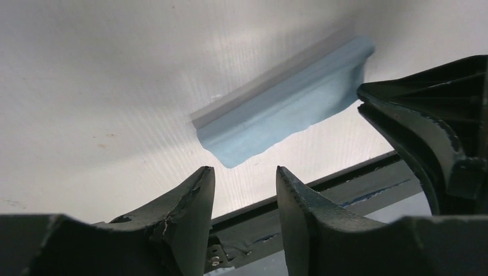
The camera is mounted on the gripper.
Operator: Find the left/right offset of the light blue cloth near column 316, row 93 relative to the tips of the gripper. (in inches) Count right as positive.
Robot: 2.1
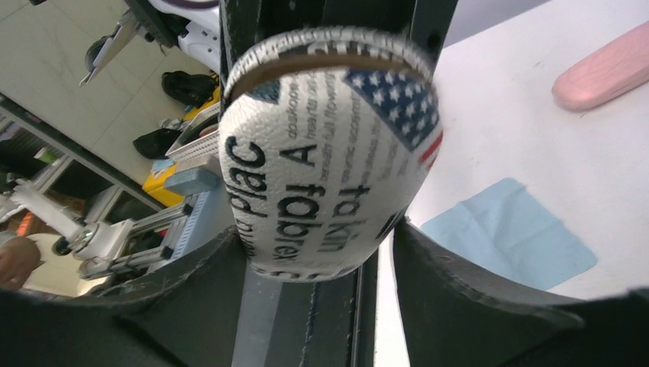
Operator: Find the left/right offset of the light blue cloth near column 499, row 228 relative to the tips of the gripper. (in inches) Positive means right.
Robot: 8.0
